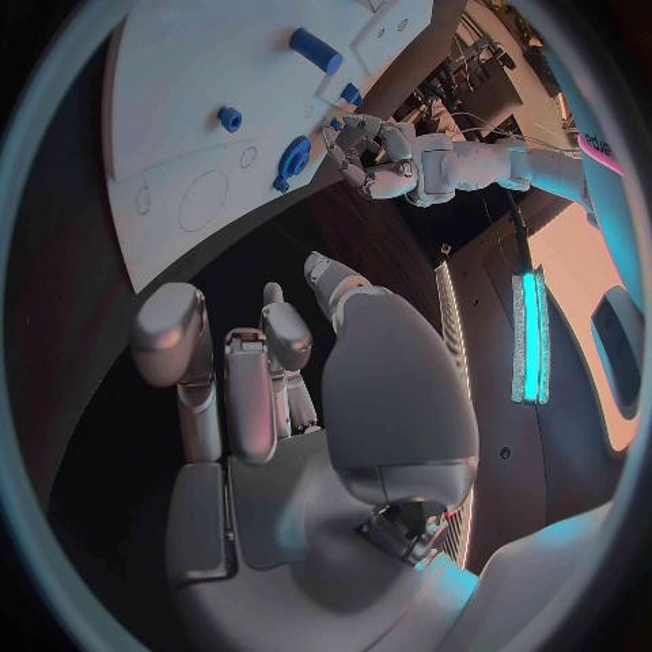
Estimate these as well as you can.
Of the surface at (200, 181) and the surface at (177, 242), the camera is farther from the surface at (177, 242).
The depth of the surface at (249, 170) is 7.0 in.
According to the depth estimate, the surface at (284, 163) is 8.6 in from the camera.
